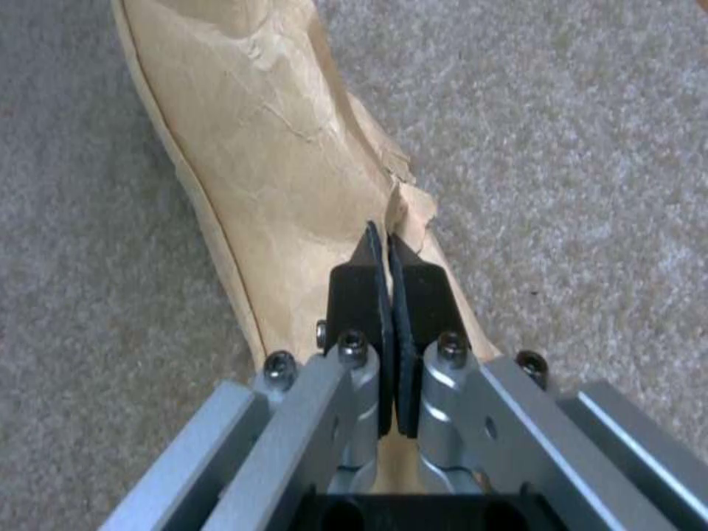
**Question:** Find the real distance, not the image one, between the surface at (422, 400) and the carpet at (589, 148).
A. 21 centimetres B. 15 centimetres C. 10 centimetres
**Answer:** B. 15 centimetres

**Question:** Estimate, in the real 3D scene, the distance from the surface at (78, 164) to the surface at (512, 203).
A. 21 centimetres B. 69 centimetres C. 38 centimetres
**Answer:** A. 21 centimetres

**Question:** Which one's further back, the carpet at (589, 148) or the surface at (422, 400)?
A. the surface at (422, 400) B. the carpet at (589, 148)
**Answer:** B. the carpet at (589, 148)

